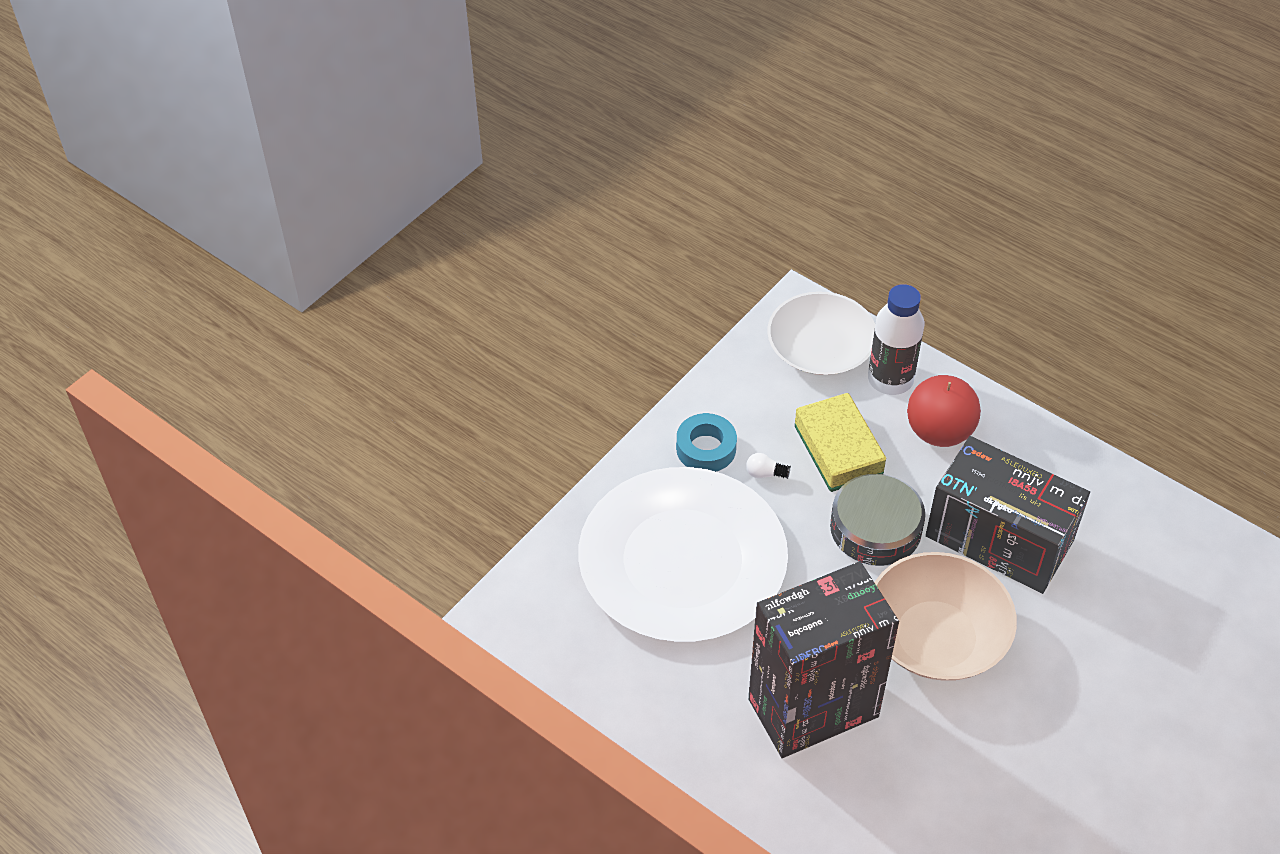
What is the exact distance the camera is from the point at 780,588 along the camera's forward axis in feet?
5.18

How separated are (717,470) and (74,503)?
1444 millimetres

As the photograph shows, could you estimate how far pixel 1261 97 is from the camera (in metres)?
3.30

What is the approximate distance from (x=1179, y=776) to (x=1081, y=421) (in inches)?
55.77

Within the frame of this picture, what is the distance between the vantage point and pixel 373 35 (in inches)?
108.36

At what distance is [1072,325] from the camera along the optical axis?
2946 millimetres

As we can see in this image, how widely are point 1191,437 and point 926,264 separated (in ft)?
1.79

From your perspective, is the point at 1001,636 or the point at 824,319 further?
the point at 824,319

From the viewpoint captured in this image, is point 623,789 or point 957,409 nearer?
point 623,789

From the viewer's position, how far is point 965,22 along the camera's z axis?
343.8 centimetres

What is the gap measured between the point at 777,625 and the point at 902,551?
24.9 centimetres

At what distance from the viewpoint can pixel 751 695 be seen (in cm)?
149.3

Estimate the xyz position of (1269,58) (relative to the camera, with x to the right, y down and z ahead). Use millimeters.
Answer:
(1221, -715, 3365)

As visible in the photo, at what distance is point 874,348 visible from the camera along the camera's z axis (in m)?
1.69

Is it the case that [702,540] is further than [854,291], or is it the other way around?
[854,291]

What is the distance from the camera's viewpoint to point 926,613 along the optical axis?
1556 millimetres

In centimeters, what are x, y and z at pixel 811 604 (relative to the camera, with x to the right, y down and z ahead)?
(13.7, 14.1, 138.1)

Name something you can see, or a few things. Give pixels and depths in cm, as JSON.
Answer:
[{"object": "sponge", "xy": [839, 440], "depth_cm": 164.6}]
